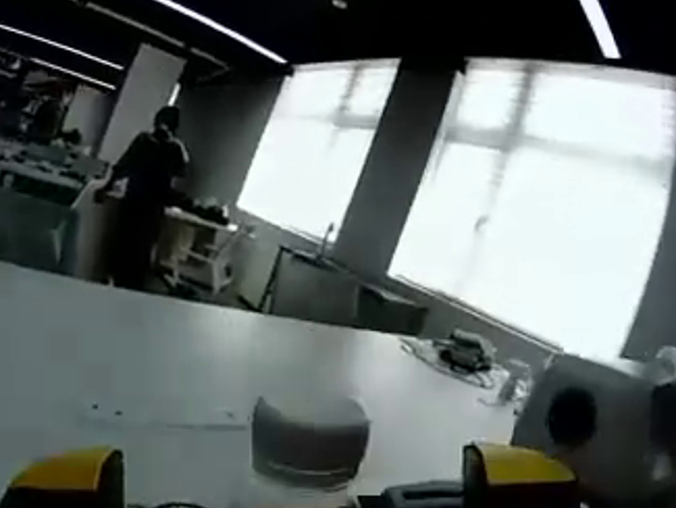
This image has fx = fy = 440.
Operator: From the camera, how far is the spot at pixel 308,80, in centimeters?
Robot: 454.0 cm
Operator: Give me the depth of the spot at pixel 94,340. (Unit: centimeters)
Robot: 71.1 cm
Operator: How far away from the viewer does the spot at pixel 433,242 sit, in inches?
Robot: 121.0 in
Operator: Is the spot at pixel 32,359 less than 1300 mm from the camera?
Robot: Yes
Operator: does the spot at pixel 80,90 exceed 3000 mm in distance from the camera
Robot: Yes
